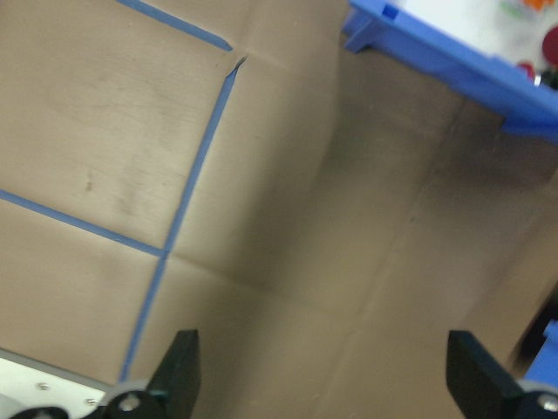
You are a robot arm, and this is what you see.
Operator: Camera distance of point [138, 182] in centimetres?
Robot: 44.2 centimeters.
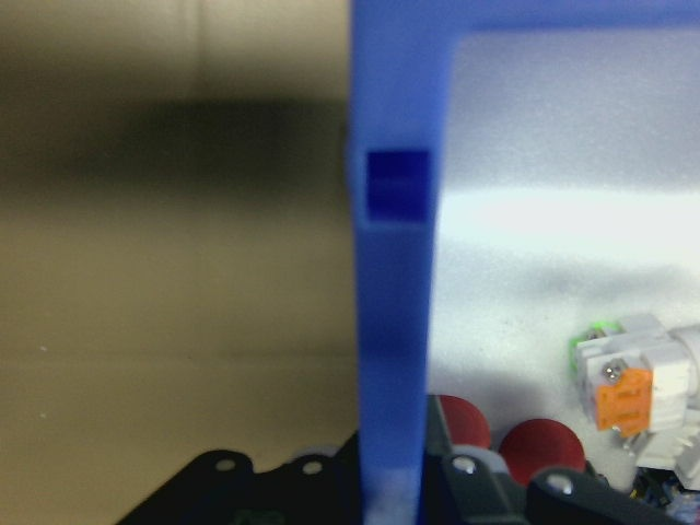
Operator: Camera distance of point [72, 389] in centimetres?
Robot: 35.5 centimeters.
